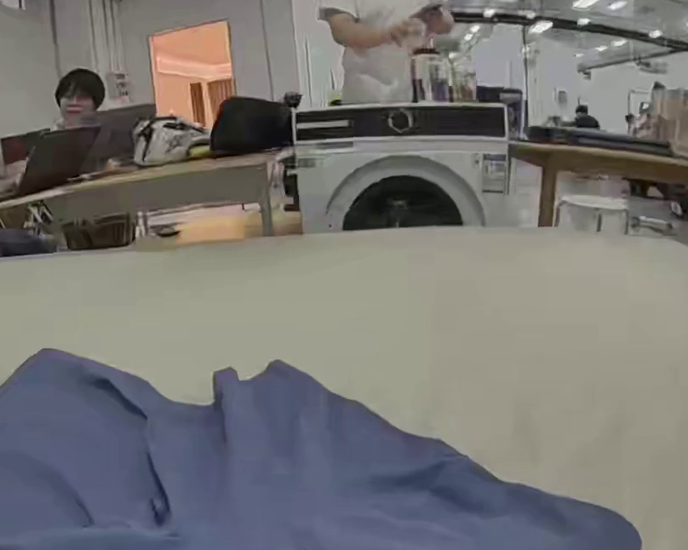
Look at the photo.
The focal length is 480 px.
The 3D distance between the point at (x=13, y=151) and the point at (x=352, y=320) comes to 535.5 cm.
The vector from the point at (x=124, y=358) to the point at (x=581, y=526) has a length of 46.2 cm.
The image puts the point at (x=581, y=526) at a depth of 23.0 cm.
